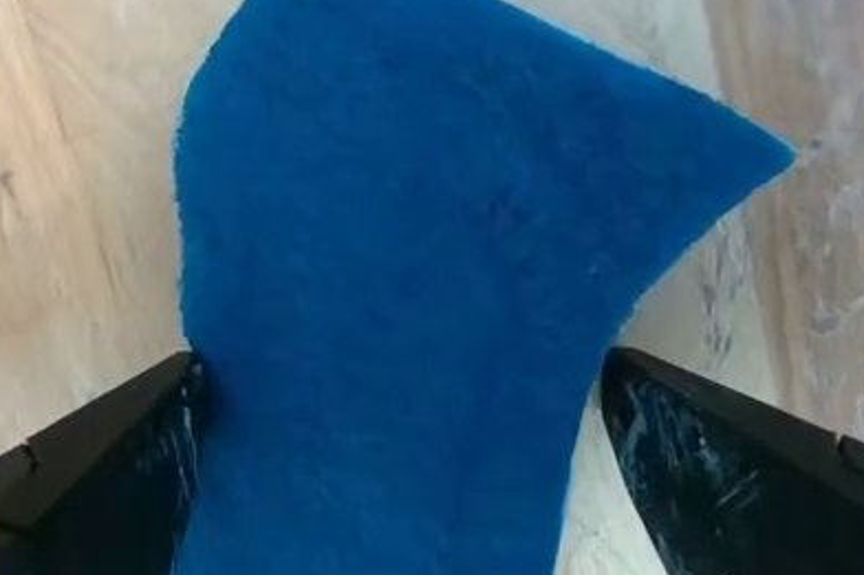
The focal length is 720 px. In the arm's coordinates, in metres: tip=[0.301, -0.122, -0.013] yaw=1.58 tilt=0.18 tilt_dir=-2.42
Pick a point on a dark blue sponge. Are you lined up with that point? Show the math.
Dark blue sponge: at (452, 177)
Going straight down, the gripper lands at: (400, 372)
Gap right in the picture ≈ 0.007 m
Gap up in the picture ≈ 0.031 m
Picture right, in the arm's axes = (cos(yaw), sin(yaw)) = (cos(1.58), sin(1.58)) = (-0.009, 1.000)
Picture up, in the arm's axes = (-sin(yaw), cos(yaw)) = (-1.000, -0.009)
Move = gap right · picture right + gap up · picture up = 0.007 · (-0.009, 1.000) + 0.031 · (-1.000, -0.009) = (-0.031, 0.007) m
New position = tip + move = (0.301, -0.122) + (-0.031, 0.007) = (0.270, -0.115) m
Length of the move = √((-0.031)² + 0.007²) = 0.032 m
Lined up (within 0.02 m)? 0.032 ≥ 0.02, so no
